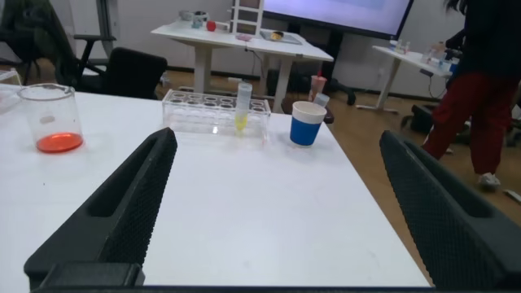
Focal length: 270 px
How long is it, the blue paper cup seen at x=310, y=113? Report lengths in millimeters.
100
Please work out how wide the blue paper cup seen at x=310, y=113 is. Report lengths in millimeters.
63
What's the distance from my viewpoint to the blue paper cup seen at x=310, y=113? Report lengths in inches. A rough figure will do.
22
